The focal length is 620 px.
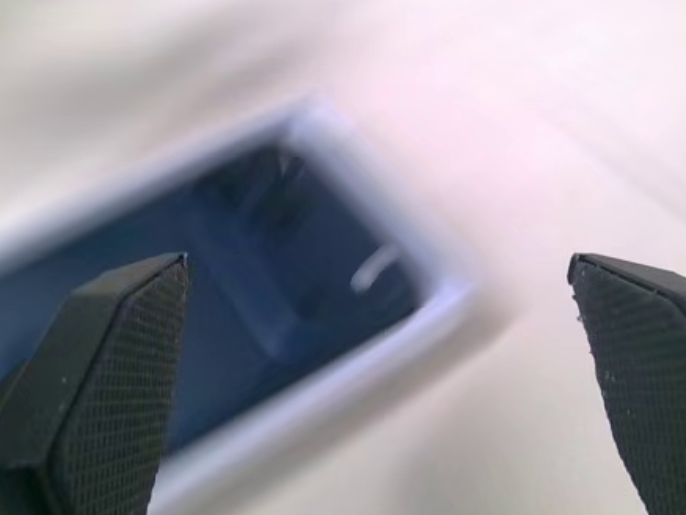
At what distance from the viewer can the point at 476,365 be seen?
0.504 feet

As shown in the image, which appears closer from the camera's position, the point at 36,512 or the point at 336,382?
the point at 36,512

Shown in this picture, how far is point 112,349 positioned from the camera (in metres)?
0.07

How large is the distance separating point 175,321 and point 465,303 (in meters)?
0.09

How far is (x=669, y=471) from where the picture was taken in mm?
77

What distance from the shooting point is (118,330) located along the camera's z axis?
0.07 m

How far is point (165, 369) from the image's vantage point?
0.09 metres

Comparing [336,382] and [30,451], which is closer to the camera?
[30,451]

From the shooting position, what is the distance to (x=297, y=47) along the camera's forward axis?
0.25 m

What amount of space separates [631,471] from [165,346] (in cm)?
6.7

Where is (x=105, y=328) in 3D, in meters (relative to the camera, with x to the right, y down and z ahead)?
(-0.027, 0.008, 0.070)

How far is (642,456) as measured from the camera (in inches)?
3.26

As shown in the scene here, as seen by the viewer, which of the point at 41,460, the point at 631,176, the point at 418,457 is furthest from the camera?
the point at 631,176

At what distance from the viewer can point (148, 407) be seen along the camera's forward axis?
0.265 feet

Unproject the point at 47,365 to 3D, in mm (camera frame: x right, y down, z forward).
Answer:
(-32, 12, 66)

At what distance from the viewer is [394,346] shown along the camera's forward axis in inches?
6.19

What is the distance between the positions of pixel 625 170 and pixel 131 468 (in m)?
0.18

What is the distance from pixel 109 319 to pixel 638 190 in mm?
177

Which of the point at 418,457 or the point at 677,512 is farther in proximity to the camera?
the point at 418,457

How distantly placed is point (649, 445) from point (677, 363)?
0.51 inches

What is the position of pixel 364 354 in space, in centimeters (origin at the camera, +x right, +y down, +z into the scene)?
(0.5, 2.4, 15.6)

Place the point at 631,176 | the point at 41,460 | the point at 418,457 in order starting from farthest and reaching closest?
the point at 631,176, the point at 418,457, the point at 41,460
